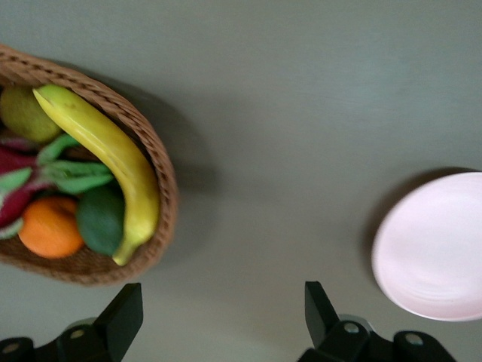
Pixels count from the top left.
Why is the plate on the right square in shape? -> The plate is not square; it is round.
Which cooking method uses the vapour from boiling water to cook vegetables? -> Steaming
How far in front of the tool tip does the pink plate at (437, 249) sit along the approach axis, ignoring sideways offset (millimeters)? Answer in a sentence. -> The approach-axis offset between the TCP and the pink plate at (437, 249) is 189 mm.
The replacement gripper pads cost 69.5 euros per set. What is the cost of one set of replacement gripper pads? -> One set of replacement gripper pads costs 69.5 euros.
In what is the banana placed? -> In a woven basket
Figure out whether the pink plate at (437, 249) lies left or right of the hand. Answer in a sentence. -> To grasp the pink plate at (437, 249), the jaws have to slide right.
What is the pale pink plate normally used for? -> It is normally used for serving or holding food.
